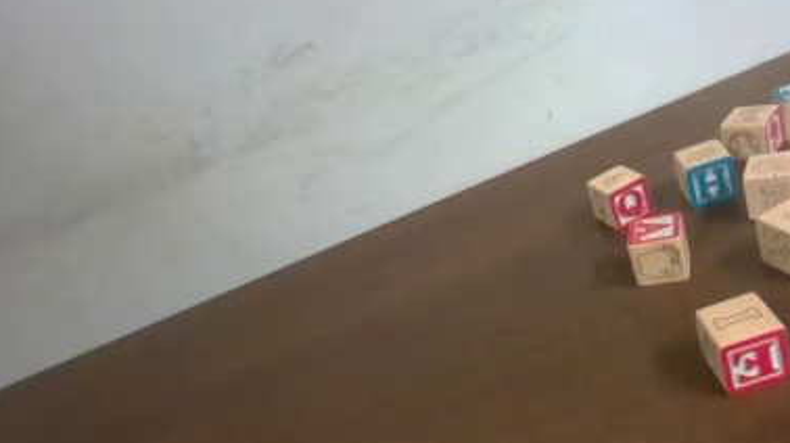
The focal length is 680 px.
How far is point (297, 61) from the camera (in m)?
0.56
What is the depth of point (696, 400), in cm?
32.2
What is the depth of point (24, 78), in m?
0.54
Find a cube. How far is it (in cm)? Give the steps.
Location: (742, 331)
Opposite edges: (730, 299), (758, 385)
Size in the image = √((758 − 730)² + (385 − 299)²) = 90 px
Actual size ≈ 4.1 cm
Distance = focal length × actual size ÷ size in the image = 680 × 4.1 ÷ 90 = 31.0 cm
